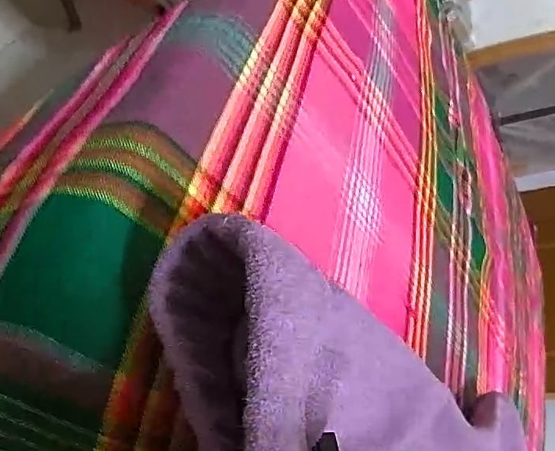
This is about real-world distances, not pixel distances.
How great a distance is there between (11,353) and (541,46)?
1.606 m

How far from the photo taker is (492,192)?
506 millimetres

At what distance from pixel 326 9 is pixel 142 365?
20.2 cm

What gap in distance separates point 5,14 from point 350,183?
90.4 cm

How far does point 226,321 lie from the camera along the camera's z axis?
0.110 m

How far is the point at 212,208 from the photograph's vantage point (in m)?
0.139

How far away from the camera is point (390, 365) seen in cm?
15.7

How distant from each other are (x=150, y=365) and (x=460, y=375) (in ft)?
0.826

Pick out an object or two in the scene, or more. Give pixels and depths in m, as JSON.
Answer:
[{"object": "purple towel", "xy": [285, 377], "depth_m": 0.099}]

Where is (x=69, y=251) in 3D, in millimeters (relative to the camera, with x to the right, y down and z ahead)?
(-47, 4, 102)

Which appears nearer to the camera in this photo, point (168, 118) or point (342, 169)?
point (168, 118)

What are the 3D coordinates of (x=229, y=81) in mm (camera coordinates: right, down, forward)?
(-16, -49, 158)

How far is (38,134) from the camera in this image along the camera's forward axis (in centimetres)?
15.3

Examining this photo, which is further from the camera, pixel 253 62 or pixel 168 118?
pixel 253 62

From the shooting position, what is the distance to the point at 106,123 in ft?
0.422

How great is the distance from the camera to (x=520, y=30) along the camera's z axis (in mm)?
1283

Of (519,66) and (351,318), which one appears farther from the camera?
(519,66)

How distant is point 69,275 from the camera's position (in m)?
0.100
